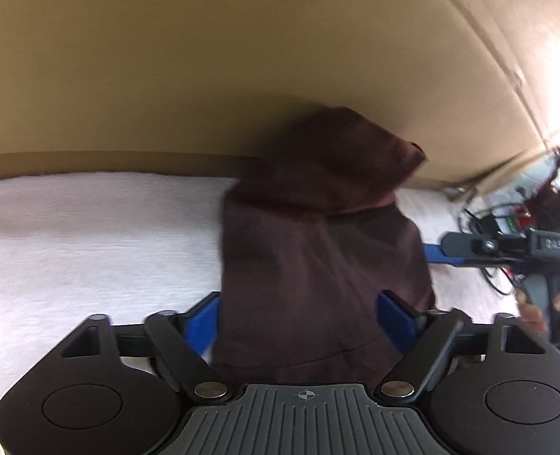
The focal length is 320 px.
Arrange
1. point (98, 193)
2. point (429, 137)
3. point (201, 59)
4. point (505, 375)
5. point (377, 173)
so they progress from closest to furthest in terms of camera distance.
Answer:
point (505, 375) < point (201, 59) < point (98, 193) < point (377, 173) < point (429, 137)

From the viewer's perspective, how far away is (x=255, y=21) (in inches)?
3.64

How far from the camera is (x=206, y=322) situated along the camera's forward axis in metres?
0.113

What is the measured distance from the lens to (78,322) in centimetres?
12.0

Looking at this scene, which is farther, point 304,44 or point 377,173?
point 377,173

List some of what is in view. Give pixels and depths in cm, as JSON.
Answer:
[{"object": "cardboard wall", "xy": [249, 60], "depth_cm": 11.1}, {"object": "pale fluffy cover", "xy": [79, 247], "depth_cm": 13.4}, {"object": "dark maroon garment", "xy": [321, 256], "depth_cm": 19.8}]

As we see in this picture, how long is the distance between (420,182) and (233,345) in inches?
11.20

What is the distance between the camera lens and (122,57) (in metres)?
0.088

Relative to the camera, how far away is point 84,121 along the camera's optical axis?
0.110 m

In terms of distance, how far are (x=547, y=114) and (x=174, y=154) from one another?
0.342m

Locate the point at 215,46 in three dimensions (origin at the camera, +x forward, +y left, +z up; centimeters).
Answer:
(9.9, 2.5, 6.5)

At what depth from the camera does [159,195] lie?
0.171 m

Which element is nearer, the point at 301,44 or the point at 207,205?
the point at 301,44

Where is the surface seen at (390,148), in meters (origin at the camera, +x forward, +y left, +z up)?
(0.167, -0.062, 0.044)

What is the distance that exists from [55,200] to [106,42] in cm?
9.2

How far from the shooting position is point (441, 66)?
0.134 m

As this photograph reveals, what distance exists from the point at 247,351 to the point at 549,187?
62.6 centimetres

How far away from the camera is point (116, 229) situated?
5.87 inches
